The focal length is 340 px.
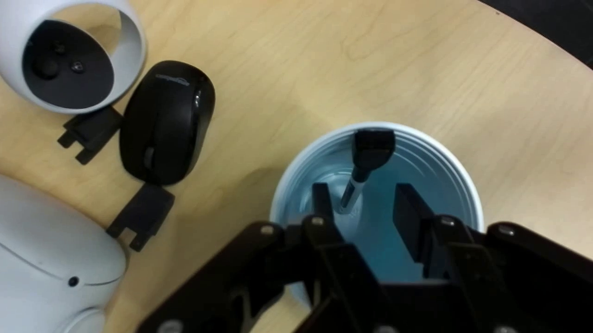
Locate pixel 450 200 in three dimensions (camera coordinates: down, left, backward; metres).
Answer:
(0.016, -0.075, -0.169)

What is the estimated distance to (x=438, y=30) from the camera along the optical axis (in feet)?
0.942

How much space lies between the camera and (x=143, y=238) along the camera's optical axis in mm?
261

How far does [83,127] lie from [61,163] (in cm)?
3.6

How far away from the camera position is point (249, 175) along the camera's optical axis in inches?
10.83

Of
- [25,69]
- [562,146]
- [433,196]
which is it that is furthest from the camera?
[562,146]

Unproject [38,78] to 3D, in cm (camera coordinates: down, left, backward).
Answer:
(-6.0, 17.7, -23.1)

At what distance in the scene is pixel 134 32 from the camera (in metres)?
0.249

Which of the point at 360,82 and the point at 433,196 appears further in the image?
the point at 360,82

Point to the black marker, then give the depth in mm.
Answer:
(371, 148), 155 mm

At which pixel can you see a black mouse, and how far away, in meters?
(166, 122), 0.248 meters

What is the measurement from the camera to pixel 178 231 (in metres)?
0.270

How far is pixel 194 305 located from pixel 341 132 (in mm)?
103

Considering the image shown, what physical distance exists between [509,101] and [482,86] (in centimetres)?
2.5

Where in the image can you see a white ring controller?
(130, 41)

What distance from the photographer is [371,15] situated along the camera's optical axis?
0.945 feet

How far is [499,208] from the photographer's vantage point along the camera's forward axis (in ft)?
0.899

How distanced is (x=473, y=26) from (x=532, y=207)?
0.519 ft

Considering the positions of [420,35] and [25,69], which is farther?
[420,35]

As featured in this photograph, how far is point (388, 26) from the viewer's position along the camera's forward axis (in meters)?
0.287
